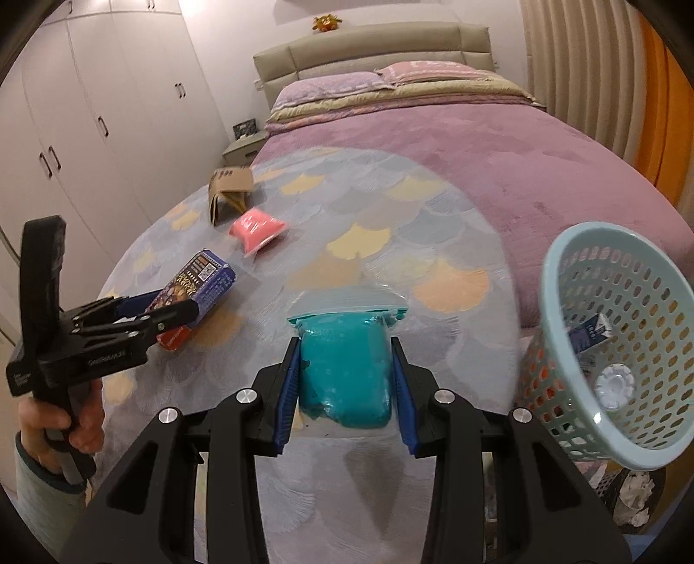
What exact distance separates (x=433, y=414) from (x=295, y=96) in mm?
1750

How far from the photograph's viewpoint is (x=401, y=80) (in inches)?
48.83

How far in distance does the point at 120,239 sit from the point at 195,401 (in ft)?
4.175

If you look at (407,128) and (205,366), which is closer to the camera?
(205,366)

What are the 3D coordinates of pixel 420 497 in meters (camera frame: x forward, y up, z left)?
(0.100, -0.111, -0.038)

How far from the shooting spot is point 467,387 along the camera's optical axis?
0.135m

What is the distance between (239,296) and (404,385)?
0.182 m

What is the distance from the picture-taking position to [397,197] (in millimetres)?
265

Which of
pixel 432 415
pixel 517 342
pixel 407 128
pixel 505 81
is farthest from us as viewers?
pixel 505 81

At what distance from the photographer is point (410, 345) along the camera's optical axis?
163mm

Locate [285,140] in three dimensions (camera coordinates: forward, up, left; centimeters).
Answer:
(121.9, 73.3, 31.7)

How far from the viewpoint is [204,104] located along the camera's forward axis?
165.1 cm

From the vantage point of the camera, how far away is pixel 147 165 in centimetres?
109.6

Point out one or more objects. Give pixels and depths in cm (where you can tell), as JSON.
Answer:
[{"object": "teal packet", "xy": [342, 373], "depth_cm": 9.4}, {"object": "pink packet", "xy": [258, 227], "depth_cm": 24.9}, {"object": "carton", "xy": [591, 331]}, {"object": "box", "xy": [194, 285], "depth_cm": 18.6}, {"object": "pale blue perforated basket", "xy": [563, 269], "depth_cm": 20.2}]

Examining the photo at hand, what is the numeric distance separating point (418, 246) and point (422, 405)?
6.27 inches

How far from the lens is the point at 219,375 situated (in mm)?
177

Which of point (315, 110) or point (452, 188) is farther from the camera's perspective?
point (315, 110)

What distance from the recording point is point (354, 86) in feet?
4.157
